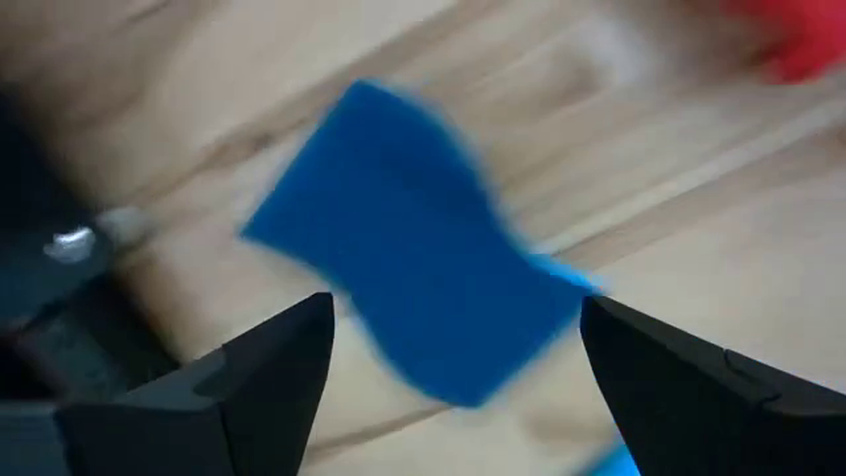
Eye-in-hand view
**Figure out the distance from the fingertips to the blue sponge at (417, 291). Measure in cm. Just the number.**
4.6

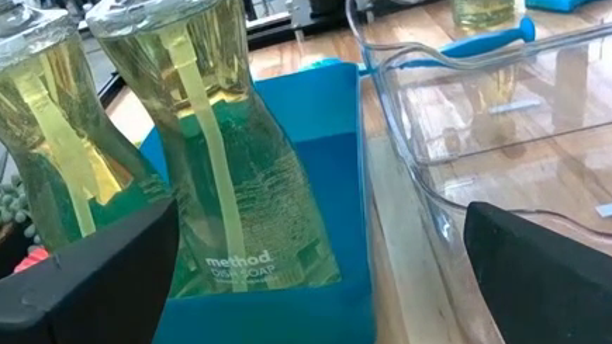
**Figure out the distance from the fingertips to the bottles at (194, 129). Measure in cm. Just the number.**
10.3

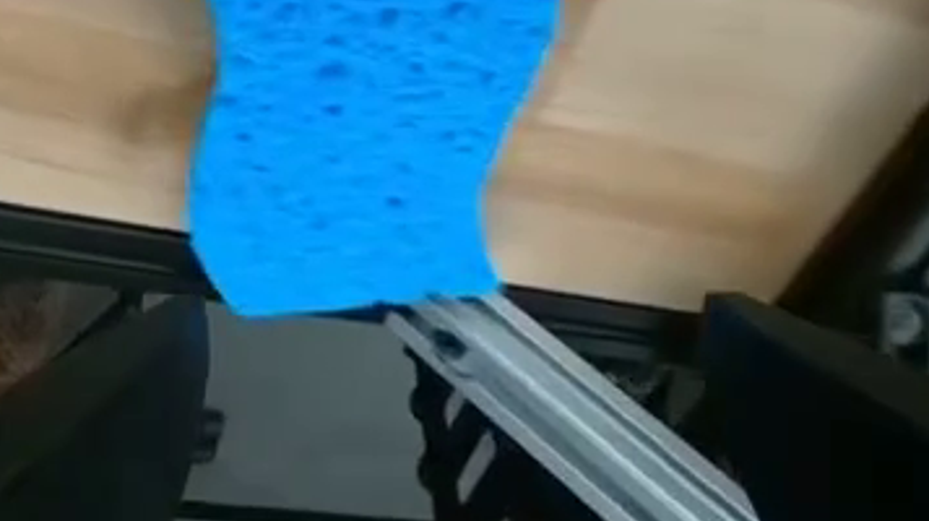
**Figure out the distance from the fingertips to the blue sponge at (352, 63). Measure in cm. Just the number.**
7.2

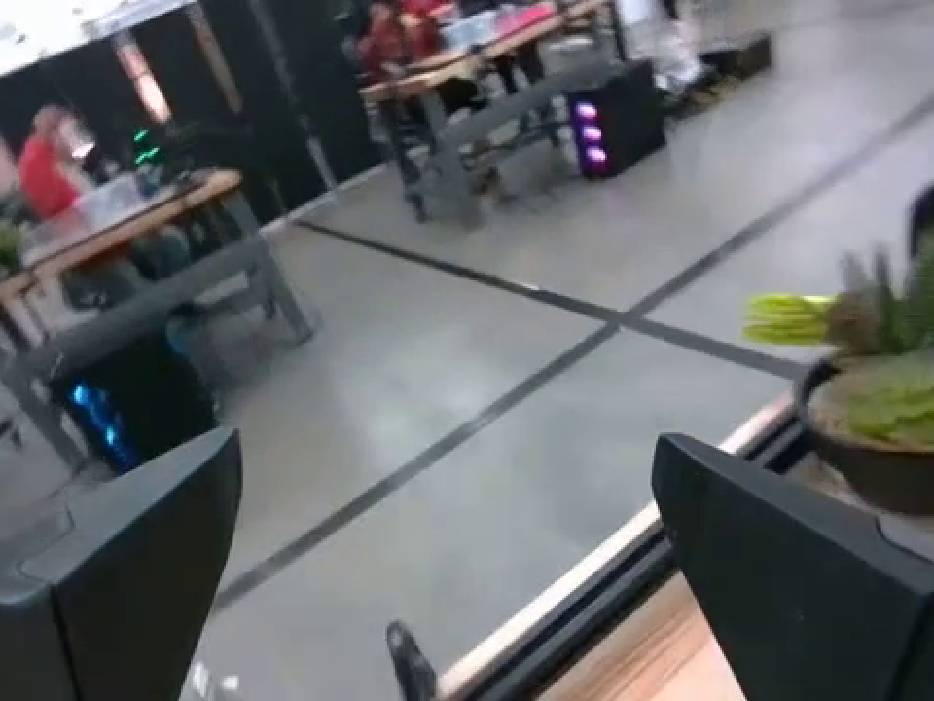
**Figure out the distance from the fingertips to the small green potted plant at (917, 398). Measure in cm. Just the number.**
30.1

